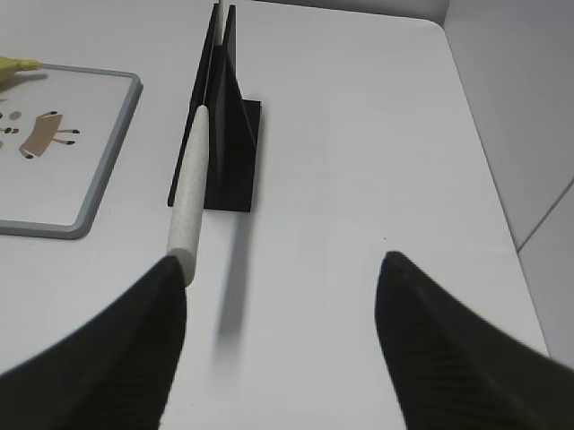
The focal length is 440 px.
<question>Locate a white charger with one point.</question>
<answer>No white charger in view</answer>
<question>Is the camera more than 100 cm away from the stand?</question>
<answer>Nope</answer>
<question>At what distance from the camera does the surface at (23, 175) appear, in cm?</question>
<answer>41 cm</answer>
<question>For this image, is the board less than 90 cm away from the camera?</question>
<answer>Yep</answer>
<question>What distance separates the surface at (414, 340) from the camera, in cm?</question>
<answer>9 cm</answer>
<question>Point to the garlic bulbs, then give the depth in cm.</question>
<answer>Not visible</answer>
